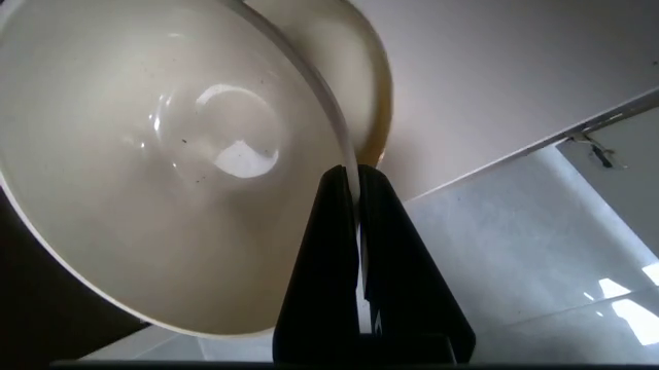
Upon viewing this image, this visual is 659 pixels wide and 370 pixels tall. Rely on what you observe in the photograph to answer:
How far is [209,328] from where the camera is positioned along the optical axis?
16.4 centimetres

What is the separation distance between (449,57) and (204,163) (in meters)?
0.163

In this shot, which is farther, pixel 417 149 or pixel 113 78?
pixel 417 149

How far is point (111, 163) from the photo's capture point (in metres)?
0.181

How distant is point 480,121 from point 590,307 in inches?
20.04

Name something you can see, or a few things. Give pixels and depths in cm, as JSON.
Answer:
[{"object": "bowl", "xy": [185, 154], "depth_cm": 19.5}]

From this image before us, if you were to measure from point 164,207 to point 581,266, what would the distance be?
1.996 ft

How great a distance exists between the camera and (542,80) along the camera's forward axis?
19.0 cm

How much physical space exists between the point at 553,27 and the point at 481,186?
0.434m

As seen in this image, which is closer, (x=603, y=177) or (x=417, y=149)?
(x=417, y=149)

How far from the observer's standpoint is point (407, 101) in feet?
0.737

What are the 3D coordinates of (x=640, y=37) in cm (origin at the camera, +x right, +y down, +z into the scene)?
(15.5, -7.2, 16.8)

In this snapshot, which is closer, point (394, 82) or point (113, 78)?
point (113, 78)

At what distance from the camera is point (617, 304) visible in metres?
0.515

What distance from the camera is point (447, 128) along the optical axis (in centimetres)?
21.4

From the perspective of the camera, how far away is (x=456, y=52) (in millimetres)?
210

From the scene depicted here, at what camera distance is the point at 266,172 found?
0.191 metres

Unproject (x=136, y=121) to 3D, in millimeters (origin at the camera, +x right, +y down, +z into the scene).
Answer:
(-104, -33, 183)
